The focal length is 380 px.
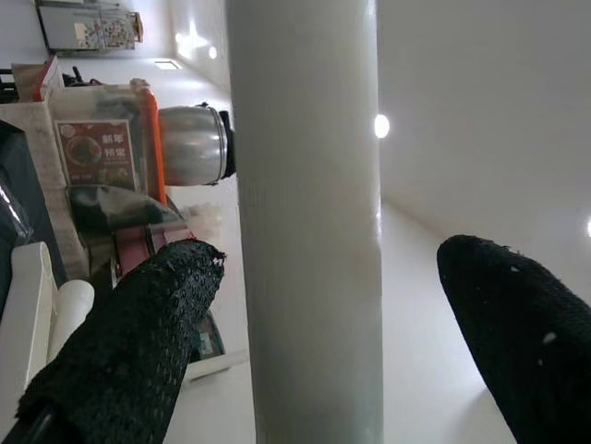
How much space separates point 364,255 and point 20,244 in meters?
0.64

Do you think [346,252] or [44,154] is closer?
[346,252]

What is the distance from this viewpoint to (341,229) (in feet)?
0.30

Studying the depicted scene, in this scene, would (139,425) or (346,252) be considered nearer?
(139,425)

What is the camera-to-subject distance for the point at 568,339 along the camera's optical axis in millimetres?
61

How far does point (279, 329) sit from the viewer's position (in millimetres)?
97

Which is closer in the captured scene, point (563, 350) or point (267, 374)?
point (563, 350)

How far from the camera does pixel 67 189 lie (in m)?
1.12

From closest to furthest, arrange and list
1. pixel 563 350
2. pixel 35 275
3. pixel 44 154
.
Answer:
pixel 563 350, pixel 35 275, pixel 44 154

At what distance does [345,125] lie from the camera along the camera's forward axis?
0.09 meters

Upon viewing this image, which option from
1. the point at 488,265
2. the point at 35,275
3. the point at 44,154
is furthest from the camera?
the point at 44,154

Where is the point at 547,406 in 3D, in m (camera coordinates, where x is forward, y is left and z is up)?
(0.063, -0.041, -0.030)

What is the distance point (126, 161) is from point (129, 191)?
0.10m

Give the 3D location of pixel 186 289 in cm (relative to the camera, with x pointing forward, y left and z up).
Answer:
(7.9, 2.4, -1.4)

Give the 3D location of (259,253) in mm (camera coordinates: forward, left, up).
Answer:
(96, 10, -8)

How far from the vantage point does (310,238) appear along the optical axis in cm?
9.0

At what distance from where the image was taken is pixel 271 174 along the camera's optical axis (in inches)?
3.50

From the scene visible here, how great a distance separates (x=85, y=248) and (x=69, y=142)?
14.12 inches

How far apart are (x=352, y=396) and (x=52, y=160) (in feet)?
4.00

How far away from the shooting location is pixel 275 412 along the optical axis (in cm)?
10.1

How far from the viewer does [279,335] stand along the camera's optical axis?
0.319 feet
